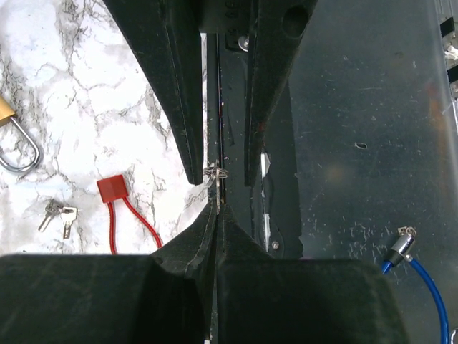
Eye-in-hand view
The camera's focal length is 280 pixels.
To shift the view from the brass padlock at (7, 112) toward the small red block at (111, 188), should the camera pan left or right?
right
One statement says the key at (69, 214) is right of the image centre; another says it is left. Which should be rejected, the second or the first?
the first
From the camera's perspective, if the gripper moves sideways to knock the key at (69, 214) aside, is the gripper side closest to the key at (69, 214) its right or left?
left
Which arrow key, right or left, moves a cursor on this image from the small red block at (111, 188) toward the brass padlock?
left
